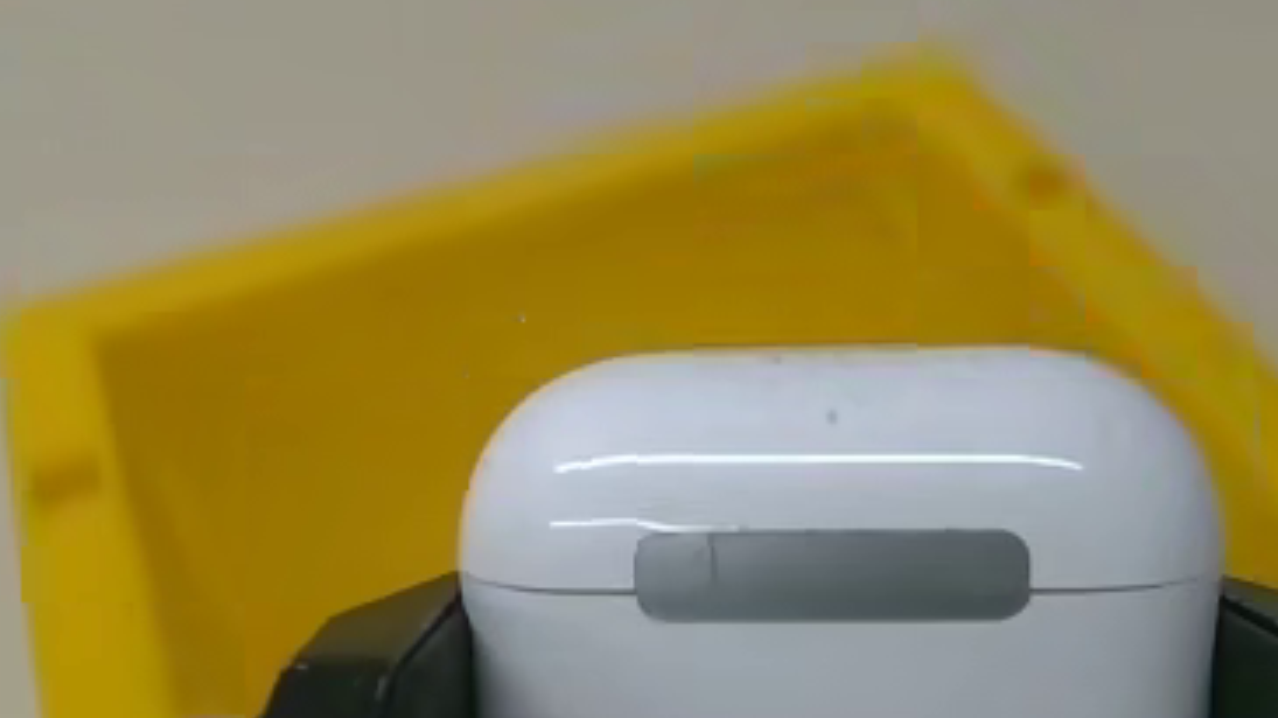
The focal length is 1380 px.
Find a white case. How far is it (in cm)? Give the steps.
Pixel: (842, 646)
Edges: (479, 665), (1211, 654)
Size in pixels = √((1211 - 479)² + (665 - 654)²) = 732 px
Actual size ≈ 4.6 cm
Distance from the camera = focal length × actual size / size in pixels = 1380 × 4.6 / 732 = 8.7 cm
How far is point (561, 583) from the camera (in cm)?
8.5
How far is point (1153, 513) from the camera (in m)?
0.083
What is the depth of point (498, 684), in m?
0.088
